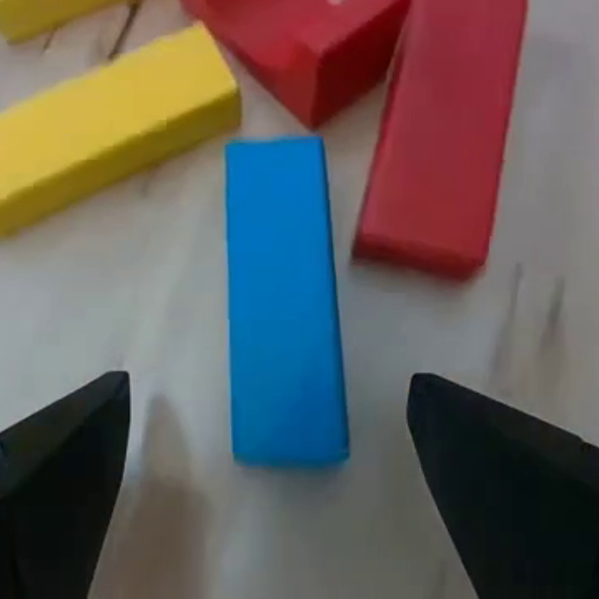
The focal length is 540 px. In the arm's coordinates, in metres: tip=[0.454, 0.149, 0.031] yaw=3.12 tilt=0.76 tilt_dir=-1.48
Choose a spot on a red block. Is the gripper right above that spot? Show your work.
Red block: pixel (425, 230)
Spot straight below the gripper: (274, 400)
Gap right in the image ≈ 0.035 m
Gap up in the image ≈ 0.037 m
Image right, in the arm's axes = (cos(yaw), sin(yaw)) = (cos(3.12), sin(3.12)) = (-1.000, 0.022)
Image up, in the arm's axes = (-sin(yaw), cos(yaw)) = (-0.022, -1.000)
Move = gap right · image right + gap up · image up = 0.035 · (-1.000, 0.022) + 0.037 · (-0.022, -1.000) = (-0.036, -0.036) m
Target = tip + move = (0.454, 0.149) + (-0.036, -0.036) = (0.418, 0.113) m
Length of the move = √((-0.036)² + (-0.036)²) = 0.051 m
Lined up (within 0.02 m)? 0.051 ≥ 0.02, so no
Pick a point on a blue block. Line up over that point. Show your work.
Blue block: pixel (288, 381)
Spot straight below the gripper: (274, 400)
Gap right in the image ≈ 0.003 m
Gap up in the image ≈ 0.004 m
Image right, in the arm's axes = (cos(yaw), sin(yaw)) = (cos(3.12), sin(3.12)) = (-1.000, 0.022)
Image up, in the arm's axes = (-sin(yaw), cos(yaw)) = (-0.022, -1.000)
Move = gap right · image right + gap up · image up = 0.003 · (-1.000, 0.022) + 0.004 · (-0.022, -1.000) = (-0.003, -0.004) m
Target = tip + move = (0.454, 0.149) + (-0.003, -0.004) = (0.451, 0.145) m
Length of the move = √((-0.003)² + (-0.004)²) = 0.005 m
Lined up already (within 0.02 m)? 0.005 < 0.02, so yes
